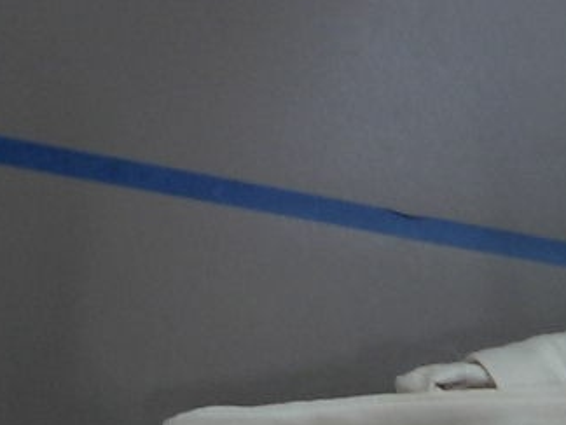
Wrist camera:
how far apart pixel (292, 32) and pixel (484, 387)
1) 0.149 m 2) 0.276 m
Answer:
1
Is pixel (551, 93) more in the foreground than pixel (484, 387)?
1) No 2) Yes
Answer:
1
Compute the depth of pixel (292, 32) in camera coordinates.
1) 0.316 m 2) 0.665 m 3) 0.151 m 4) 1.397 m
Answer:
1
